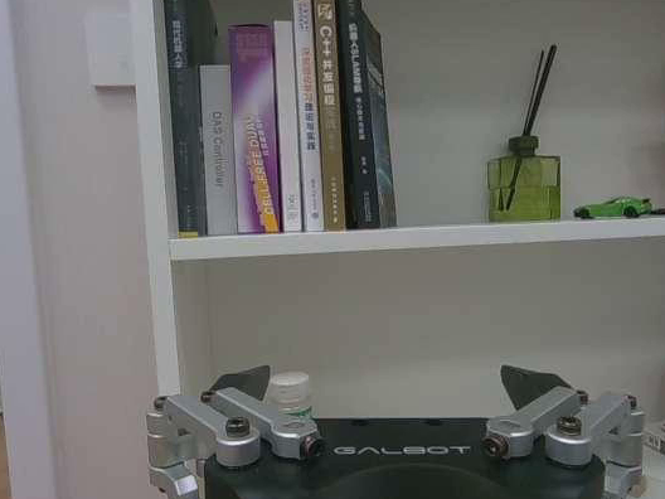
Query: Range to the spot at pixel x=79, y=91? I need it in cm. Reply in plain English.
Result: From the lens, the spot at pixel x=79, y=91 is about 64.3cm away.
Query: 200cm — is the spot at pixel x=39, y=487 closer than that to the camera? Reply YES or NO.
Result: YES
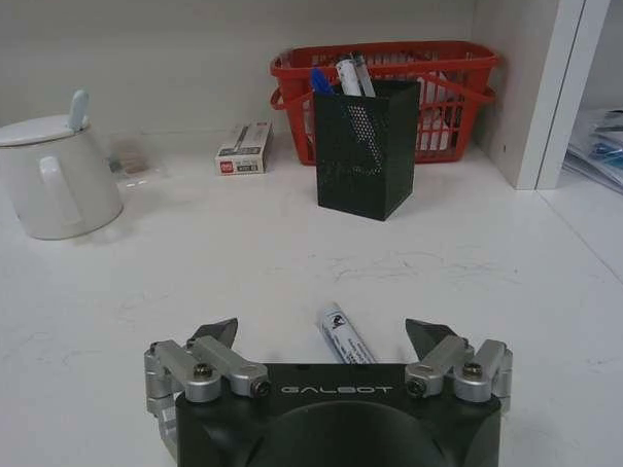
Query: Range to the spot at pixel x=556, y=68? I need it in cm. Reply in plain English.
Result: From the lens, the spot at pixel x=556, y=68 is about 34.9cm away.
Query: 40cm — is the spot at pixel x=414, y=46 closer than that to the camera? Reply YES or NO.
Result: NO
